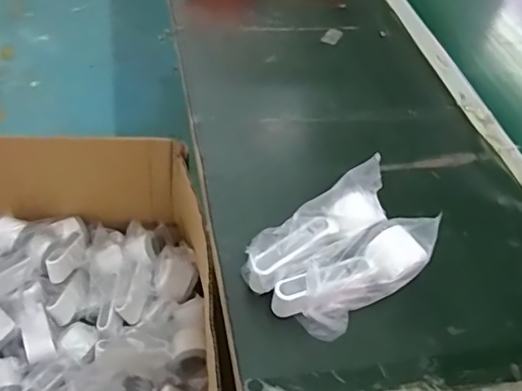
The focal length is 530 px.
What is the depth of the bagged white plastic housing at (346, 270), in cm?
53.7
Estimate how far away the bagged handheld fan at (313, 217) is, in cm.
55.3
